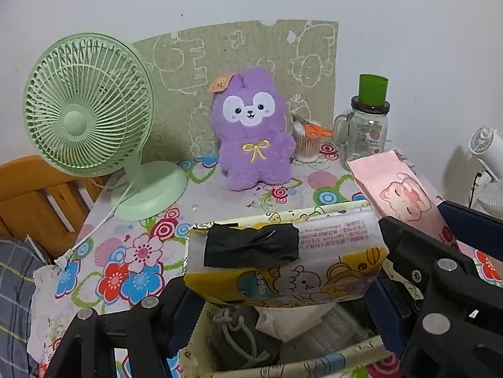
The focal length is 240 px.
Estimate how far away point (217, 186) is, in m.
0.445
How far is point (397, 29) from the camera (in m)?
0.409
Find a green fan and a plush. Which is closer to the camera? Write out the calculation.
Green fan: at (88, 93), depth ~ 19.9 cm
Plush: at (248, 120), depth ~ 39.3 cm
Compare the depths: 19.9 < 39.3
Closer to the camera: green fan
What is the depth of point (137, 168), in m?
0.385
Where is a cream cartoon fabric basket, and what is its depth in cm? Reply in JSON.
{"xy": [195, 357], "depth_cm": 13.8}
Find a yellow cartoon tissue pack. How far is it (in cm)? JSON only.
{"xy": [340, 253], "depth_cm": 7.6}
